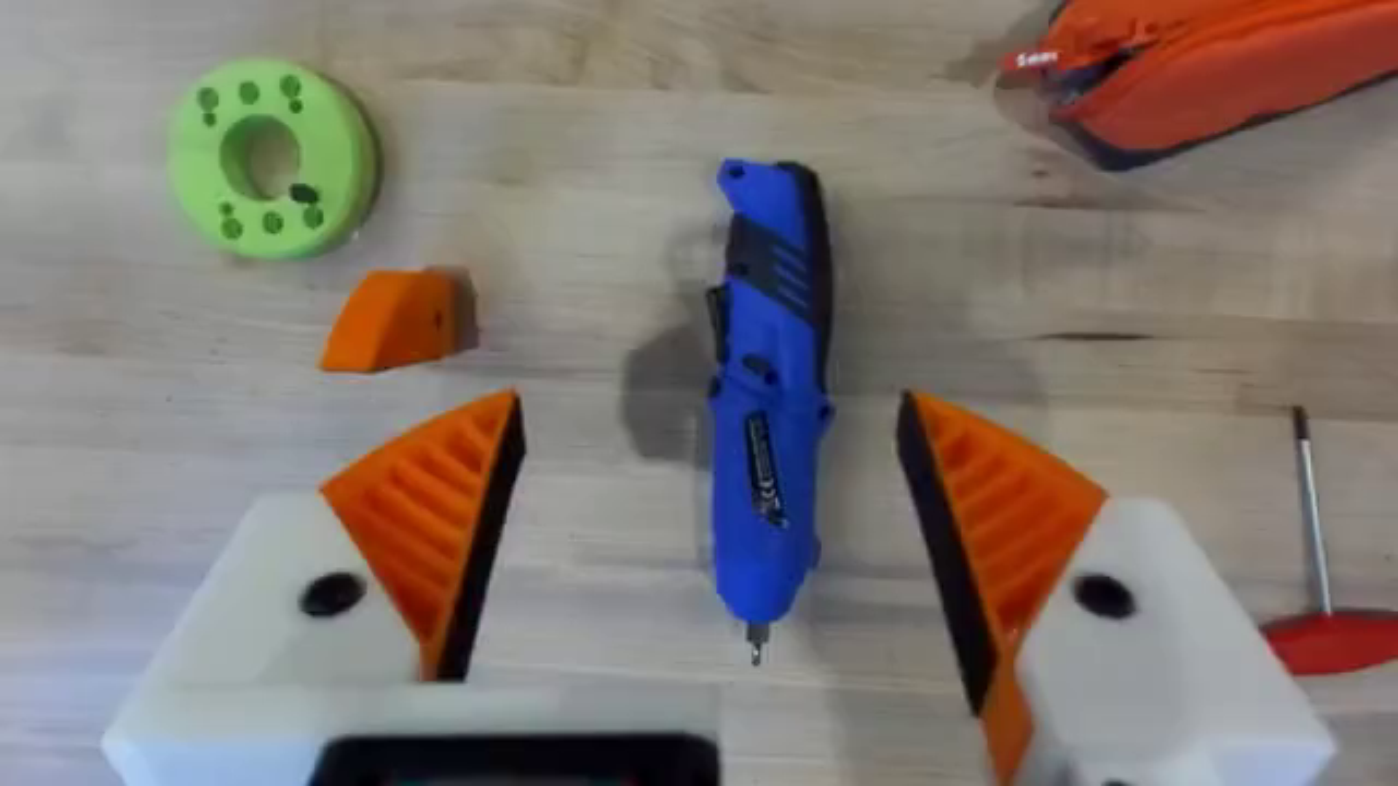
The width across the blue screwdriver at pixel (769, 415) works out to 2.1 in.
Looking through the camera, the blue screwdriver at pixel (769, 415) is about 13.3 in away.
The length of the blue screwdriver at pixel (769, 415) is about 7.9 in.
